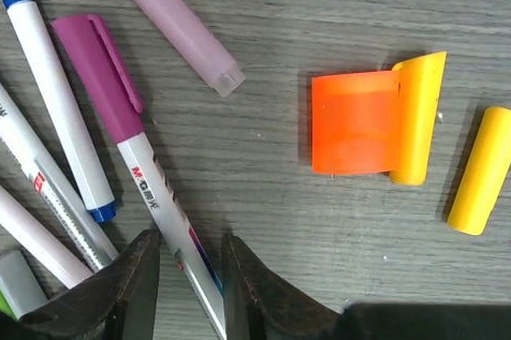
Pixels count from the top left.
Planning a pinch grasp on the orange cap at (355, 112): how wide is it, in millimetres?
The orange cap at (355, 112): about 27 millimetres.

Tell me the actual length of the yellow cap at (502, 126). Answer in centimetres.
around 4.1 centimetres

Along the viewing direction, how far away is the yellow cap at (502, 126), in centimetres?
About 13.1 centimetres.

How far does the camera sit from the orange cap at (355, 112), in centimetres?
12.7 centimetres.

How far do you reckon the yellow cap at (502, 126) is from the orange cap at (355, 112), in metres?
Close to 0.048 metres.

